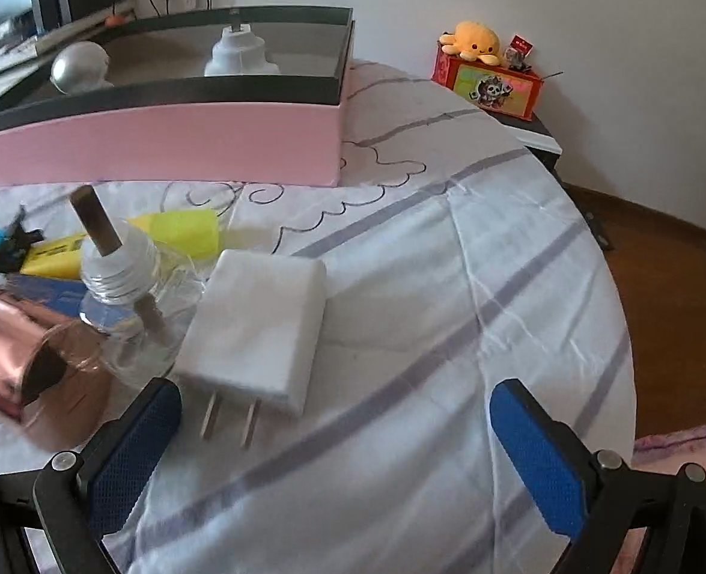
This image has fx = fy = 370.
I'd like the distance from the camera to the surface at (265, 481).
9.5 cm
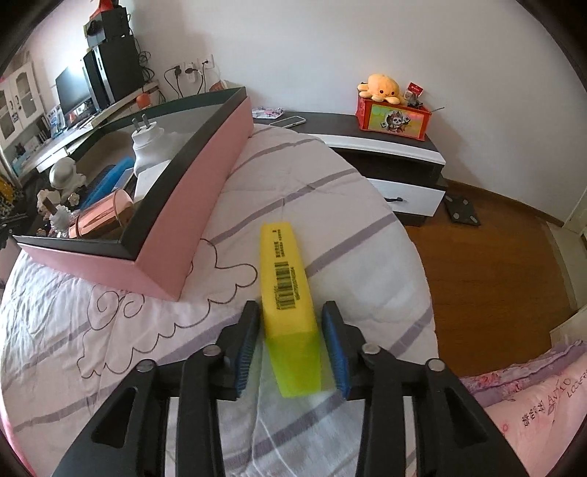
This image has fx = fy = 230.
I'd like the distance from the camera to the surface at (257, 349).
10.9 cm
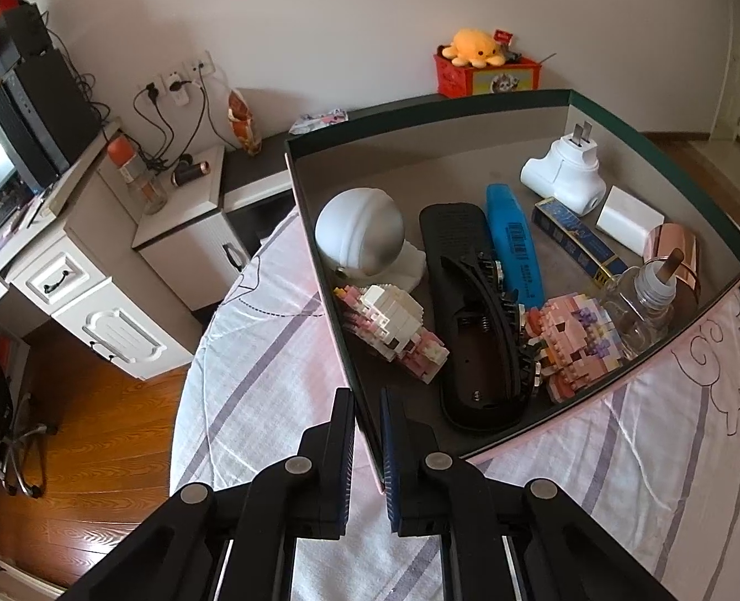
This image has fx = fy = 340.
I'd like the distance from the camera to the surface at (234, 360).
19.3 cm
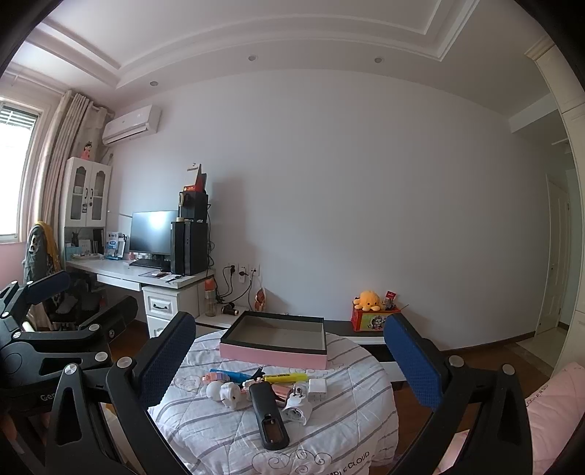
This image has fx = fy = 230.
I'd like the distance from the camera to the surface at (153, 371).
7.0 cm
